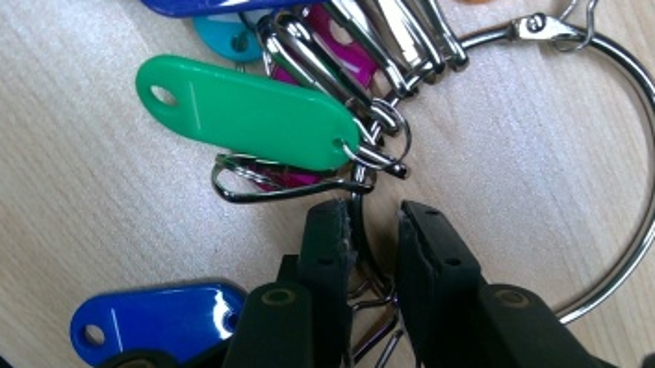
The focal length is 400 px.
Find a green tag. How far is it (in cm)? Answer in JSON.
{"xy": [258, 116], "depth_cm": 8.2}
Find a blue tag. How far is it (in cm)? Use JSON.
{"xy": [173, 320], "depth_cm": 10.7}
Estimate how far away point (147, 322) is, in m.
0.107
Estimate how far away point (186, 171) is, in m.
0.100
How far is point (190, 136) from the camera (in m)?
0.089
